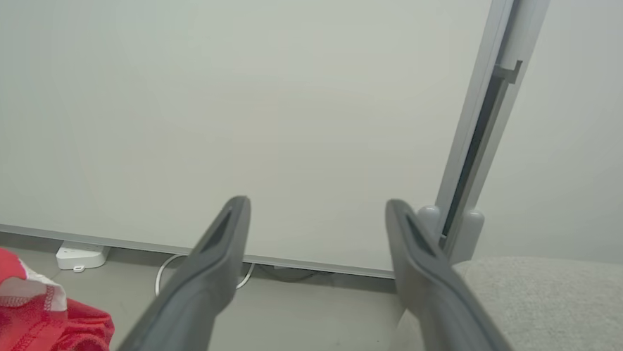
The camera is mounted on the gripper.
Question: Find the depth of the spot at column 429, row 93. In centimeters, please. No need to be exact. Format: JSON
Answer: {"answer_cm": 54}

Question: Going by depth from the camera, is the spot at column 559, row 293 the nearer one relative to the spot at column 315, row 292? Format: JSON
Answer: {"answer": true}

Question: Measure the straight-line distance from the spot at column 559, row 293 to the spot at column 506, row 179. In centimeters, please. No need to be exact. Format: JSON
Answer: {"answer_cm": 34}

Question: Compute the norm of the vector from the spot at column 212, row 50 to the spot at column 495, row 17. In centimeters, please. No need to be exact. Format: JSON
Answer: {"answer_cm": 42}

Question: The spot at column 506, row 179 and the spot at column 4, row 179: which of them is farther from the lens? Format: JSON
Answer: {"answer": "spot at column 4, row 179"}

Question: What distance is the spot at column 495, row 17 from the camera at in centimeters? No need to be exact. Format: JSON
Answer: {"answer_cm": 48}

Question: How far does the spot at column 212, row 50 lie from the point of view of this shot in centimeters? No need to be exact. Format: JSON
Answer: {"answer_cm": 54}

